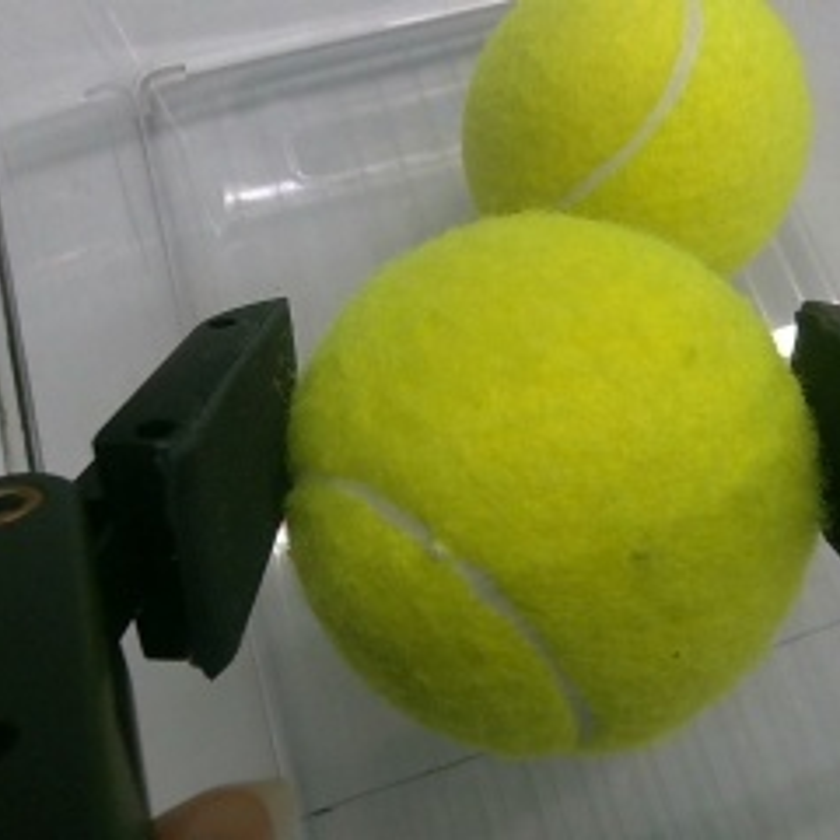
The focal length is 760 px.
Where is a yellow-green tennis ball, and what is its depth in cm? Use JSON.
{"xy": [551, 502], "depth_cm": 8.1}
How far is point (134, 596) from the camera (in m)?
0.080
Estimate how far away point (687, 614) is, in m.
0.085
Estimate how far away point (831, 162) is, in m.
0.198
